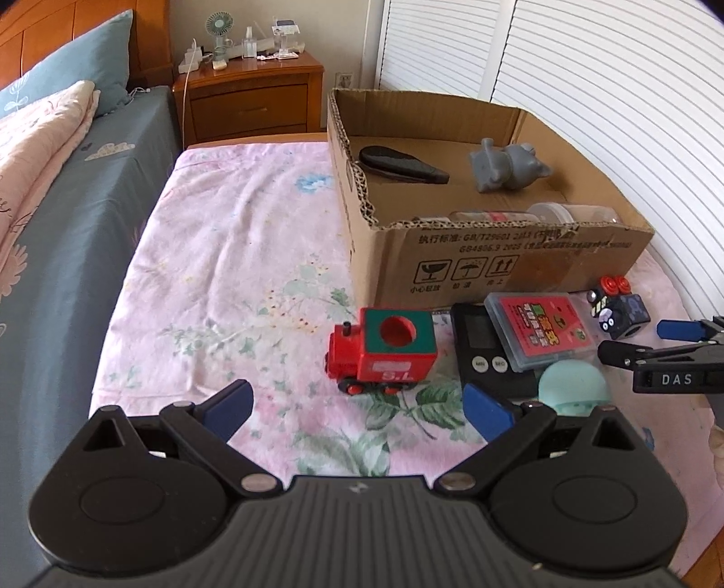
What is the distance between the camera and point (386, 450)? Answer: 6.5 in
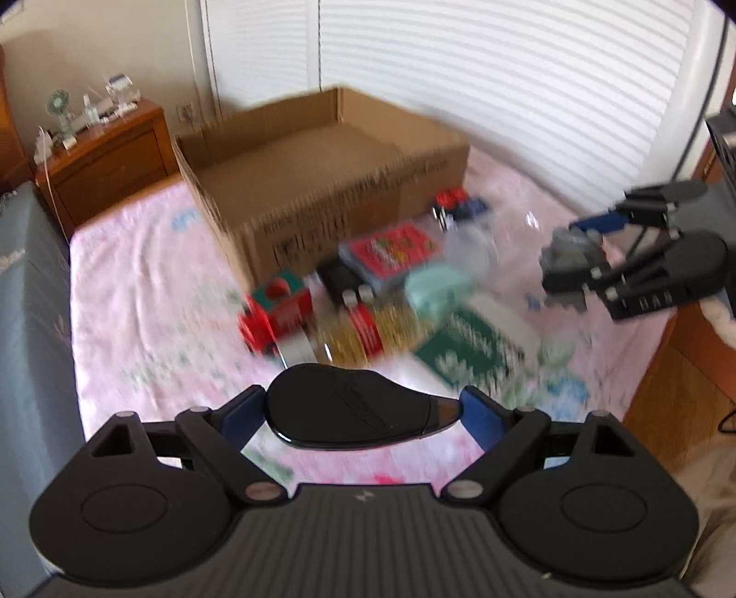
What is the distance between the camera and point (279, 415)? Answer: 5.1 in
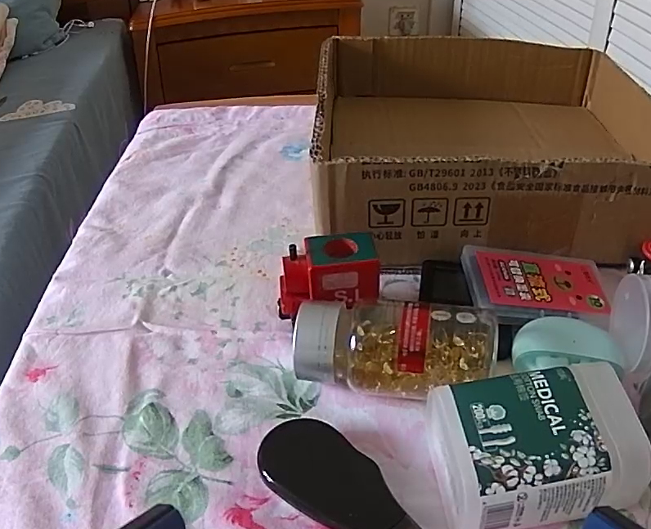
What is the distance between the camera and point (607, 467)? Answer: 8.1 in
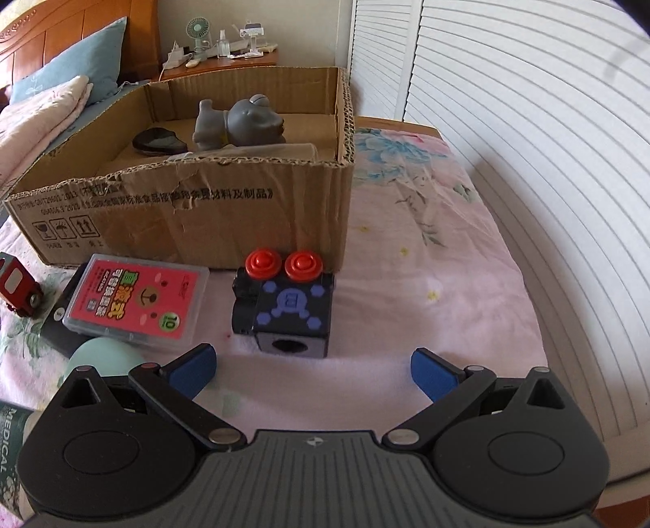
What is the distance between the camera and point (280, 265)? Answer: 6.1 in
